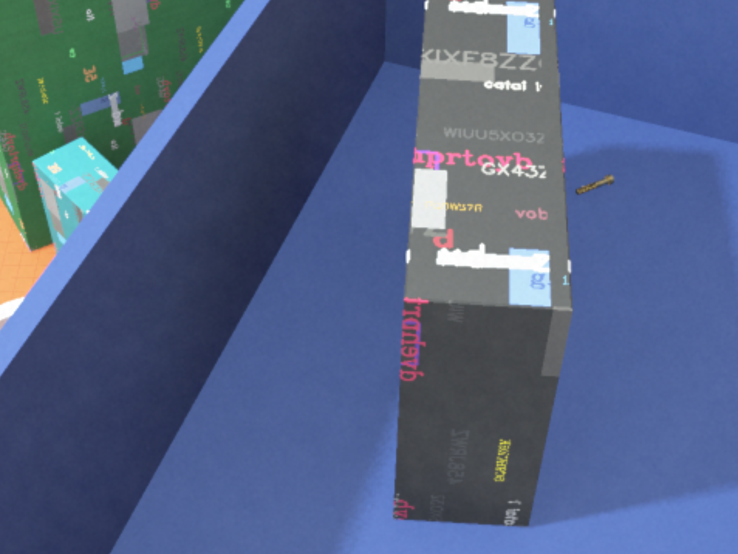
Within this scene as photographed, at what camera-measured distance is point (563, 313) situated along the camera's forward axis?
17.55 inches

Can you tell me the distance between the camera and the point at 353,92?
74.1 cm

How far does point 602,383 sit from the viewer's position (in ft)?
2.028

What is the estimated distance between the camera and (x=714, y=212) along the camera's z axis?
0.703 m

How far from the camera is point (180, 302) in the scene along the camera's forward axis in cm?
55.2

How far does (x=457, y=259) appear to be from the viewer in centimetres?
46.0

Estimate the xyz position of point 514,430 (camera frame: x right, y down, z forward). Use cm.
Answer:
(6.2, 6.5, 50.5)

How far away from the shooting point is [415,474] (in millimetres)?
534

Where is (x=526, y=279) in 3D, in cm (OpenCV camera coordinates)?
(6.0, 0.1, 45.4)

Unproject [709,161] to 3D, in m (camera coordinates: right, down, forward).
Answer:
(0.214, -0.072, 0.733)

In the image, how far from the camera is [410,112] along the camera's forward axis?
761mm

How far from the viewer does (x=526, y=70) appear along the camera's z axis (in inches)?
21.22
